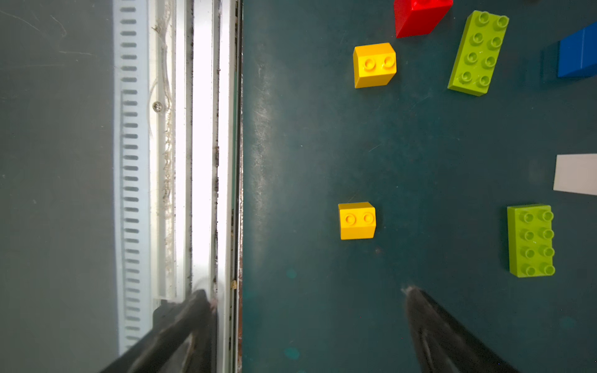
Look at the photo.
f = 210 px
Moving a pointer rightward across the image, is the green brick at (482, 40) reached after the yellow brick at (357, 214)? yes
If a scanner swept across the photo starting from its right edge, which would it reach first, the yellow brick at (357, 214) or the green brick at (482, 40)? the green brick
